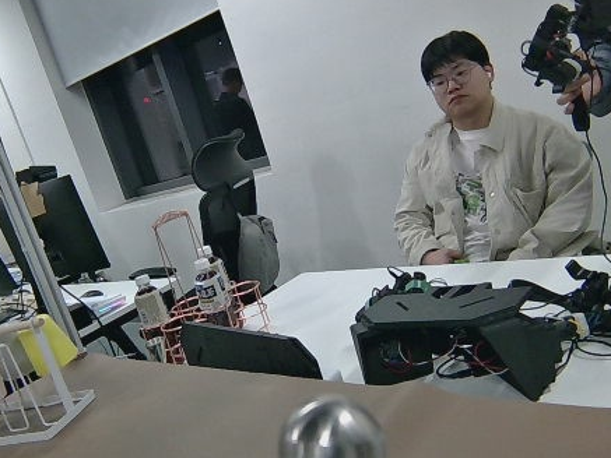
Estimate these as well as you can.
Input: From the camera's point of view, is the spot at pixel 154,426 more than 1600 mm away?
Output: nope
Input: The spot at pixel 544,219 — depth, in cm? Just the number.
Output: 181.6
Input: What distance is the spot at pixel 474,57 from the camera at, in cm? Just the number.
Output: 191.8
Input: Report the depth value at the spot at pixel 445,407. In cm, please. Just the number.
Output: 72.5
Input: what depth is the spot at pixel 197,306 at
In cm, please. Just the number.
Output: 141.0
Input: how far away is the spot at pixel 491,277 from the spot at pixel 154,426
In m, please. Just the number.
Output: 0.788
